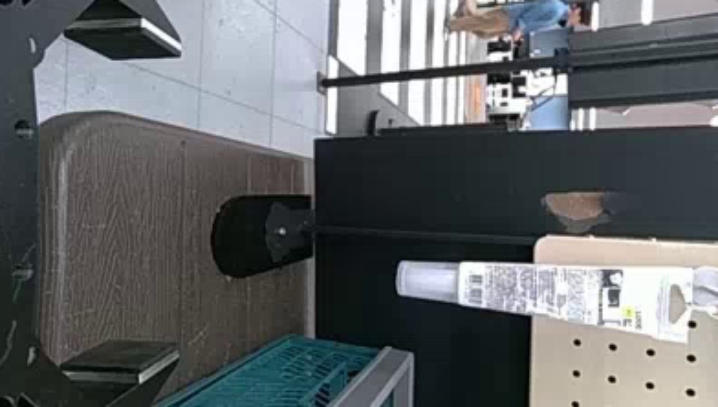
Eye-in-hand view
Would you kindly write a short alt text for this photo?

A sideways view from a gripper camera shows a labelled tube by a pegboard panel, with a teal basket and a person in the background.

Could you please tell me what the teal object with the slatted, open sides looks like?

A plastic basket or crate

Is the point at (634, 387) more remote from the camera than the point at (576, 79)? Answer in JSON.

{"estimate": false}

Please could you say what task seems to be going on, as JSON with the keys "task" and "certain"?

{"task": "possibly handling or placing a product at a store display", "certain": false}

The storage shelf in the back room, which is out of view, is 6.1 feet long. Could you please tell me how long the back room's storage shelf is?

The back room's storage shelf is 6.1 feet long.

